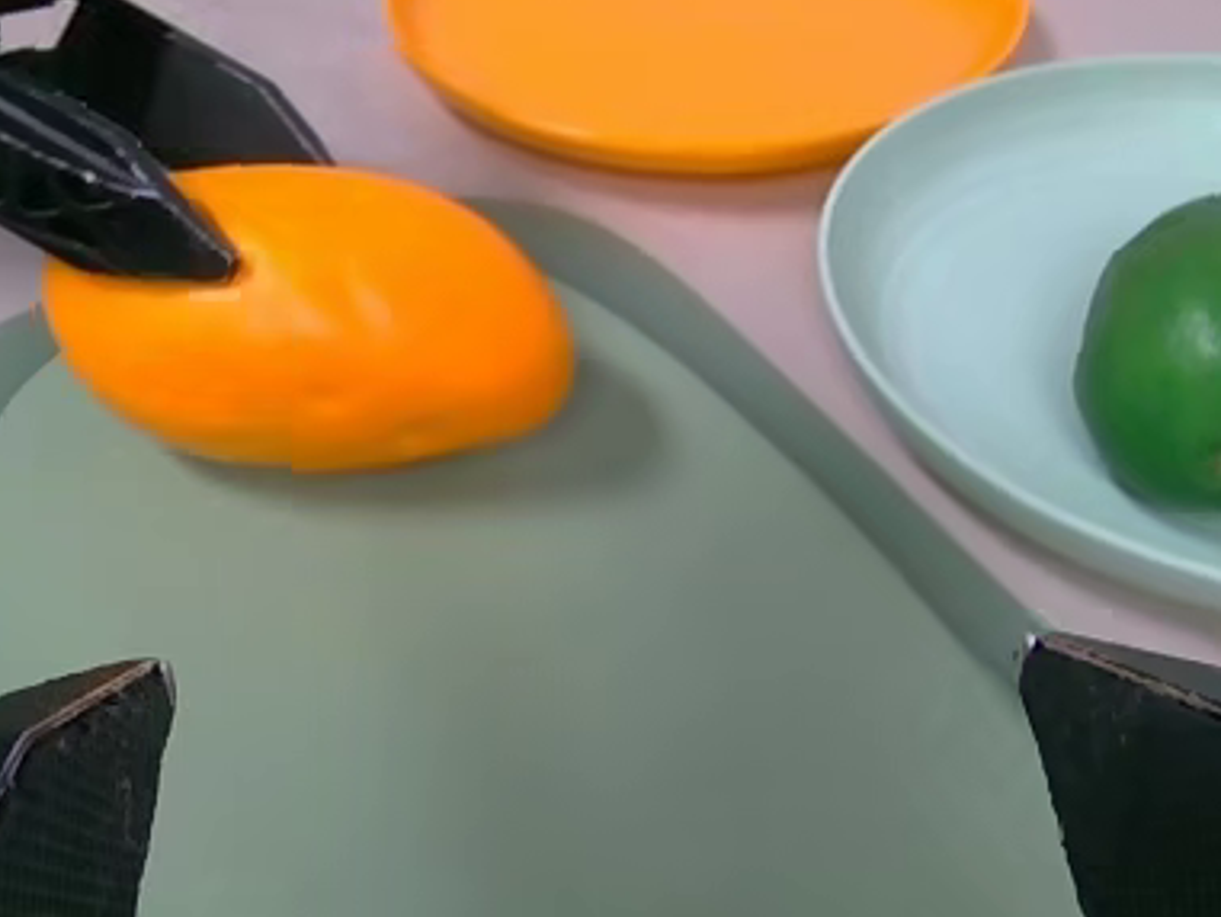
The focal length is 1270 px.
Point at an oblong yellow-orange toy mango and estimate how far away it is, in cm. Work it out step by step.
Position in the image: (386, 335)
Edges: (49, 319), (562, 319)
Apparent size = 562 − 49 = 513 px
Real size ≈ 10.6 cm
Depth = focal length × real size / apparent size = 1270 × 10.6 / 513 = 26.2 cm
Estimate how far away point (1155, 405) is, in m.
0.251
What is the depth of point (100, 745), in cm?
8.7
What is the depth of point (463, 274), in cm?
25.5
